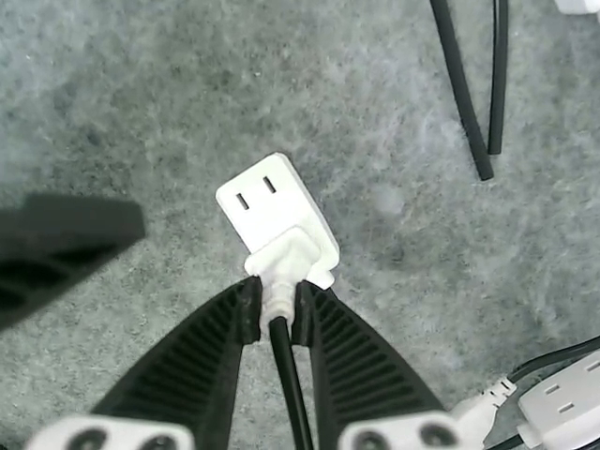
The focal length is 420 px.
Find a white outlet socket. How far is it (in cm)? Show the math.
Pixel: (264, 207)
Edges: (250, 252), (319, 208)
Size in the image = √((319 − 250)² + (252 − 208)²) = 82 px
True size ≈ 3.2 cm
Distance = focal length × true size ÷ size in the image = 420 × 3.2 ÷ 82 = 16.4 cm
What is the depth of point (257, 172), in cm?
16.1
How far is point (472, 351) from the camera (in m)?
0.206
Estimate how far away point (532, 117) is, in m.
0.173
